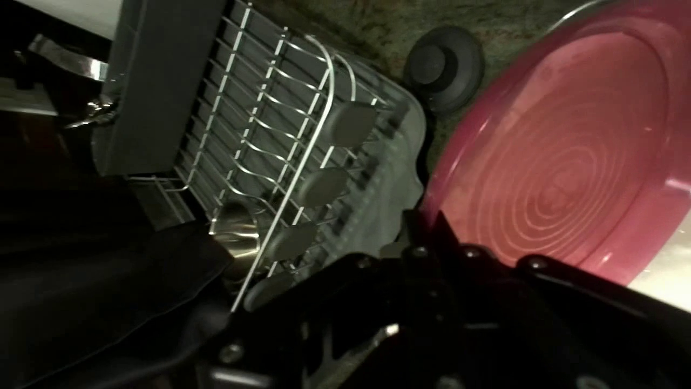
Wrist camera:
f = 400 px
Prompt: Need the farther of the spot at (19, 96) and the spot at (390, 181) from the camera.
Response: The spot at (19, 96)

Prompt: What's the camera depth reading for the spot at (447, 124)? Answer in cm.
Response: 38.3 cm

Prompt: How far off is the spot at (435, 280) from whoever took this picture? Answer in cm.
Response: 10.5 cm

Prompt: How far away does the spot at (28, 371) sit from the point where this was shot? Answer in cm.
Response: 33.2 cm

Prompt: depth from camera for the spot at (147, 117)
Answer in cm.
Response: 55.5 cm

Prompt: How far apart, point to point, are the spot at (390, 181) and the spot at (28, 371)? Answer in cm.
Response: 35.5 cm

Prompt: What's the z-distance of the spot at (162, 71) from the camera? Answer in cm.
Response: 52.7 cm

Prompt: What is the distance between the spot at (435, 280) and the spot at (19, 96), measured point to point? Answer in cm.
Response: 94.3 cm

